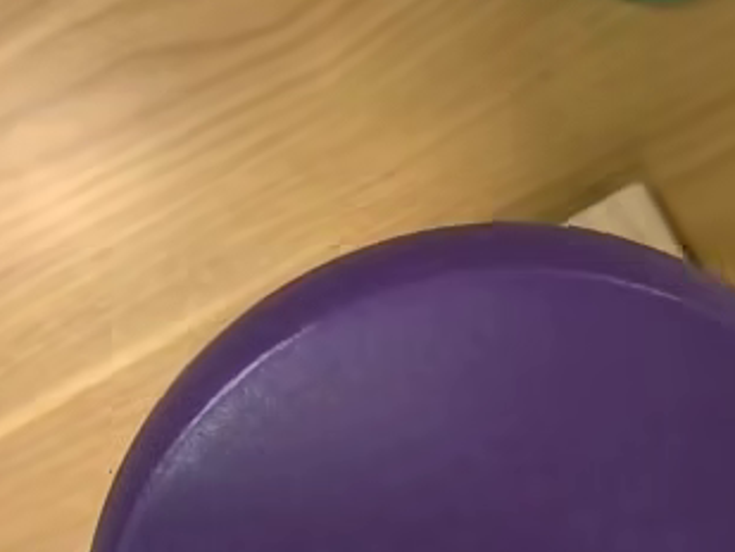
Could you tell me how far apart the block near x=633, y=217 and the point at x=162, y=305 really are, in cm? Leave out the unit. 16.1
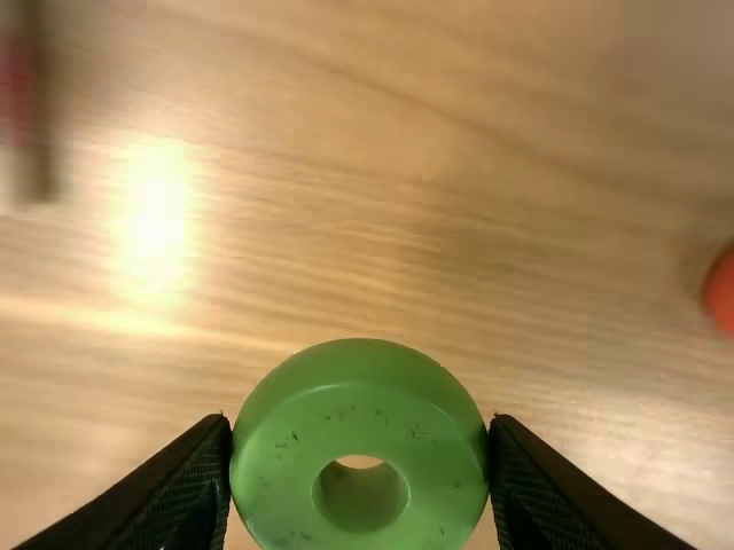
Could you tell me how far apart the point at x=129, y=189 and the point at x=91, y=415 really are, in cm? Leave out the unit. 11.0
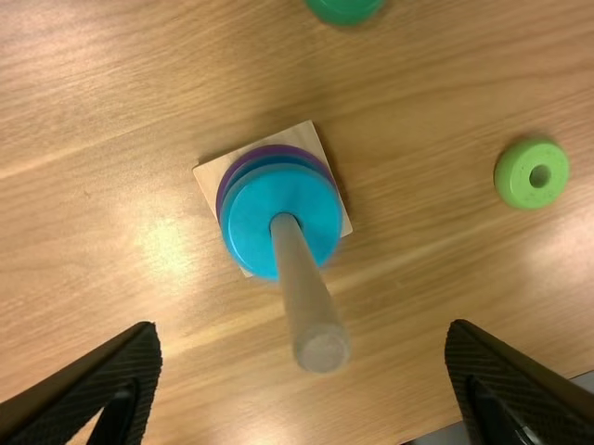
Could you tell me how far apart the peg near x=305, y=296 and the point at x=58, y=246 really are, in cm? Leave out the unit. 22.8
